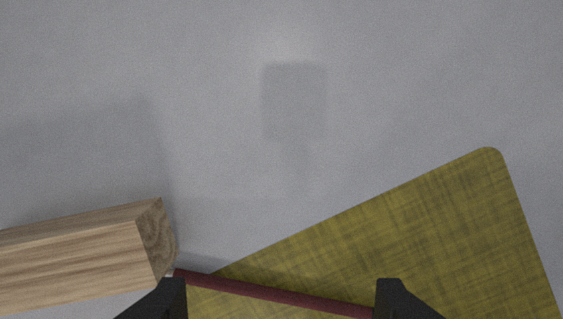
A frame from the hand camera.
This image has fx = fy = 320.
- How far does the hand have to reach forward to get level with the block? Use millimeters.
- approx. 38 mm
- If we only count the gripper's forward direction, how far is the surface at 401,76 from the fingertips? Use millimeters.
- approx. 67 mm
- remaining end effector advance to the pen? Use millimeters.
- approx. 61 mm
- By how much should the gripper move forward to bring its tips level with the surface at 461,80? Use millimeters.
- approx. 66 mm
